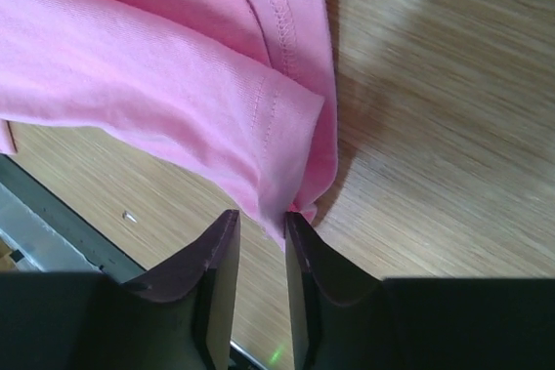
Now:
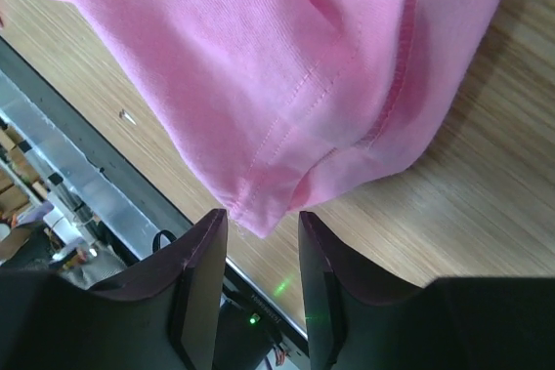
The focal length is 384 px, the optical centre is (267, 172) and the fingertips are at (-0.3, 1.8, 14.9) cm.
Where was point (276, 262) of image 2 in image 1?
[266, 327]
